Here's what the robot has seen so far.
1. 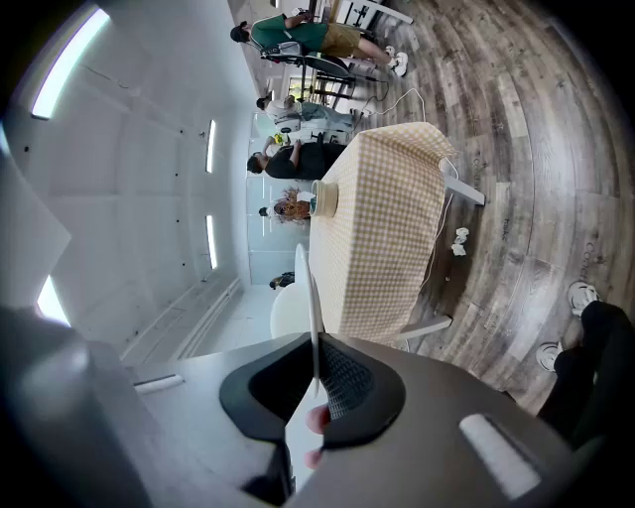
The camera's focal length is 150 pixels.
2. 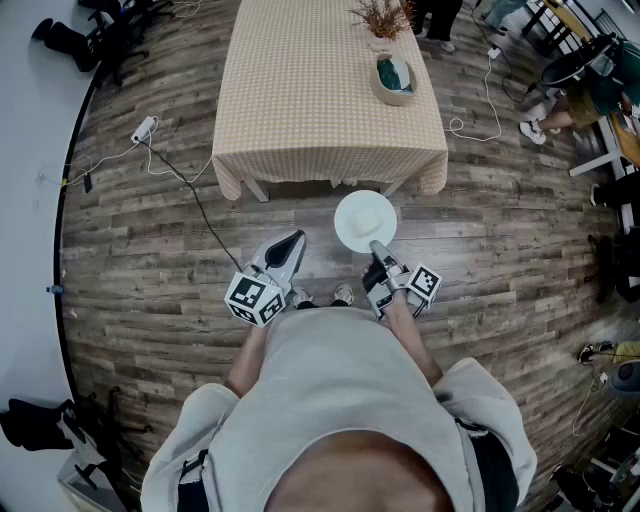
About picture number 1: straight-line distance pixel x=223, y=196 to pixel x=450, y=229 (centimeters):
483
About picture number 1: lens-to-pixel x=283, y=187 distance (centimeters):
381
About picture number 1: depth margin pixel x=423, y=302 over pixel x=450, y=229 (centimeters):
19
